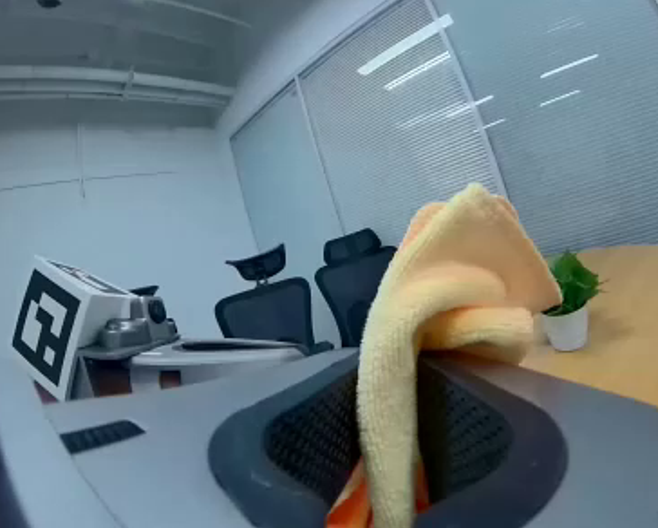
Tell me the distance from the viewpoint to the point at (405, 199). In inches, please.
Approx. 57.6 in

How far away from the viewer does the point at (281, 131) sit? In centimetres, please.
Approx. 198.0 cm

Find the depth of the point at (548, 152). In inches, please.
Approx. 35.4 in

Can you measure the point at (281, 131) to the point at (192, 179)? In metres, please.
Approx. 1.017 m

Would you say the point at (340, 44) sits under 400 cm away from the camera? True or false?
True

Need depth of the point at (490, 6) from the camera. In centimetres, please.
Approx. 80.6 cm

